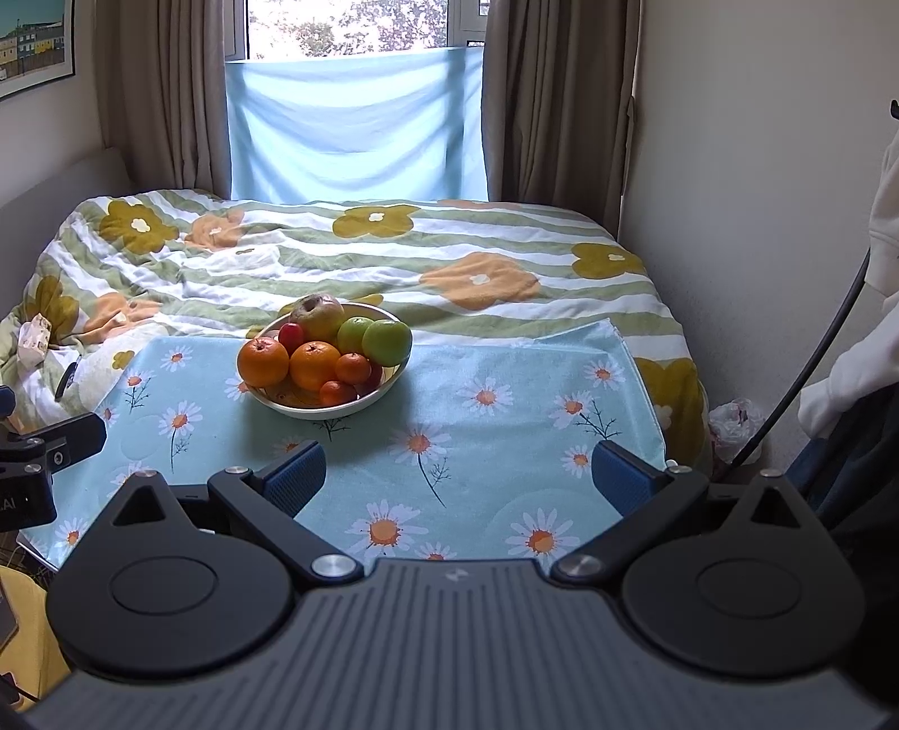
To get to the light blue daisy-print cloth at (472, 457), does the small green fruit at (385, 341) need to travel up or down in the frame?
down
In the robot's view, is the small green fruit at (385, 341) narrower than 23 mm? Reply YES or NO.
NO
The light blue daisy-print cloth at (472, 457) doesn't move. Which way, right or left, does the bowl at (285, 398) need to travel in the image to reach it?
right
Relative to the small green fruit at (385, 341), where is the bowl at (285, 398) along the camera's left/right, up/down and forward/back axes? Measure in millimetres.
110 mm to the left, 62 mm down, 6 mm back
